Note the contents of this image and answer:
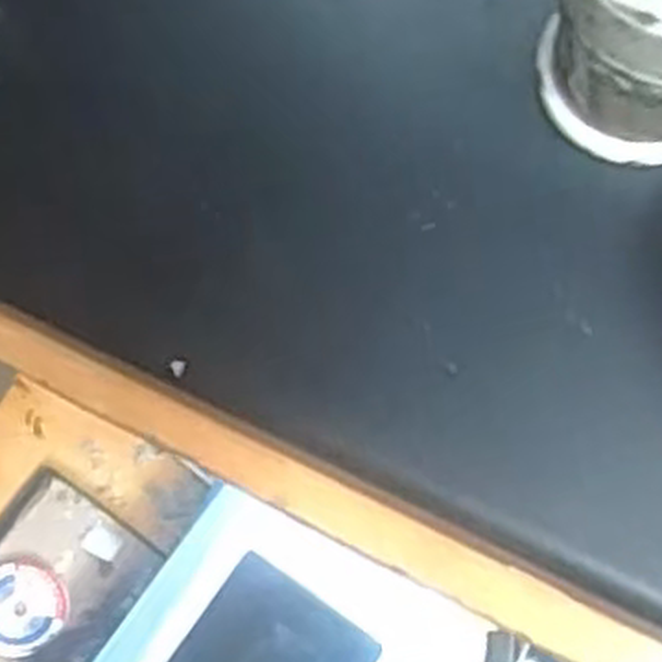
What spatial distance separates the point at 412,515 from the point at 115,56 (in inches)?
3.86

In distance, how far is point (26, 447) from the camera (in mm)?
613

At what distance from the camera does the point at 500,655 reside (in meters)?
0.55

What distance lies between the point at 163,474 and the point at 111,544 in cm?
4.6

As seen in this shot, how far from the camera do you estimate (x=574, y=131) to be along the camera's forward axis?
0.599 feet

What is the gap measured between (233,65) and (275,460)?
72mm

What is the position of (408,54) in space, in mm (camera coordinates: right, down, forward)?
(14, -49, 195)

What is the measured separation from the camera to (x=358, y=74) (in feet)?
0.65

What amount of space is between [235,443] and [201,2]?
0.08 m

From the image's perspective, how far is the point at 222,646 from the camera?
0.44 meters

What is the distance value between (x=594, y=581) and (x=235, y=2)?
0.12 m

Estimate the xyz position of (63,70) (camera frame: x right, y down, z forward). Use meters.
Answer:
(-0.048, -0.047, 0.199)

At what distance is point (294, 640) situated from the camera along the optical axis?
0.44 metres

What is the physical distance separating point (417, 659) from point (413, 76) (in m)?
0.42

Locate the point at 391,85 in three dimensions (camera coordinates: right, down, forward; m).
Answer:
(0.011, -0.044, 0.196)

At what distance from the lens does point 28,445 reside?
0.61 metres

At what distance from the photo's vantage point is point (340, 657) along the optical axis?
0.44 metres

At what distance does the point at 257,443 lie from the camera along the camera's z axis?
0.20 m
